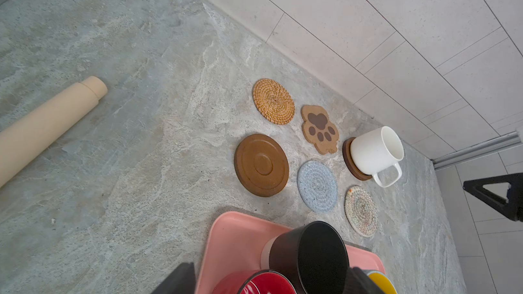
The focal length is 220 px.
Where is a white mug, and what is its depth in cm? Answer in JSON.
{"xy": [376, 149], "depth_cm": 48.9}
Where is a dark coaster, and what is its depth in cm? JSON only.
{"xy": [260, 160], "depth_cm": 39.4}
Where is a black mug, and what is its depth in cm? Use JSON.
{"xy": [308, 254], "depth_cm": 32.3}
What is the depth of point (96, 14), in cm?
34.1
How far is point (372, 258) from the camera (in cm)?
45.4
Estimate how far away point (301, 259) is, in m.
0.330
